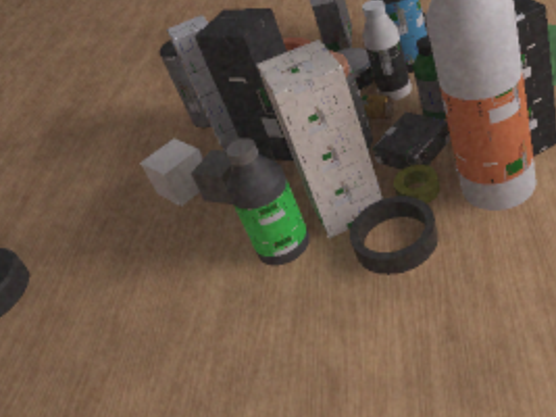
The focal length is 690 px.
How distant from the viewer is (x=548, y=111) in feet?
2.498

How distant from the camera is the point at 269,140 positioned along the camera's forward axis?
93.6cm

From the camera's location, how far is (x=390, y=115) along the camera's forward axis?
37.15 inches

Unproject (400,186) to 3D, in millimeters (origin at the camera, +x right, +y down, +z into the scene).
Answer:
(144, -25, 806)

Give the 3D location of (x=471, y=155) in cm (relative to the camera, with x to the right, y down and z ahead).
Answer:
(20.5, -5.5, 71.2)

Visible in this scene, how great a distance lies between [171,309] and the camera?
0.813 metres

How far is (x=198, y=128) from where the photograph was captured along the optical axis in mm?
1082

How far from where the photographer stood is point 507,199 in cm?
73.9

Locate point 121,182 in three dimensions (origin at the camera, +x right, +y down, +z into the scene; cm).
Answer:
(-21.4, -4.0, 103.5)

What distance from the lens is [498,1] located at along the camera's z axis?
1.976 feet

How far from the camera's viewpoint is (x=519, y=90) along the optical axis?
0.663 meters

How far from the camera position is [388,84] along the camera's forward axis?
37.75 inches

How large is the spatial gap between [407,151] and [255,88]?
0.207 metres
